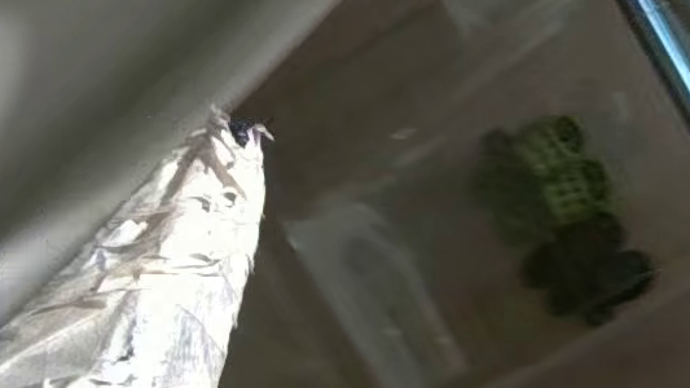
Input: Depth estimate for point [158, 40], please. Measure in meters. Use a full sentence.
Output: From the viewpoint of this photo, point [158, 40] is 0.347 meters away.
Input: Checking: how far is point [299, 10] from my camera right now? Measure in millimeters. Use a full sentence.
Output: The depth of point [299, 10] is 328 millimeters.
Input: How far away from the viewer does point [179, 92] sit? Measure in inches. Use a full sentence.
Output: From the viewpoint of this photo, point [179, 92] is 14.1 inches away.
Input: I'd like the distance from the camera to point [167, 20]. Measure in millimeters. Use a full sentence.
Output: From the viewpoint of this photo, point [167, 20] is 338 millimeters away.
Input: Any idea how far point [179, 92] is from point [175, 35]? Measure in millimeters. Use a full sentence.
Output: In the real scene, point [179, 92] and point [175, 35] are separated by 25 millimeters, point to point.
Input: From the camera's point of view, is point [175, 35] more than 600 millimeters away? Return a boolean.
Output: False
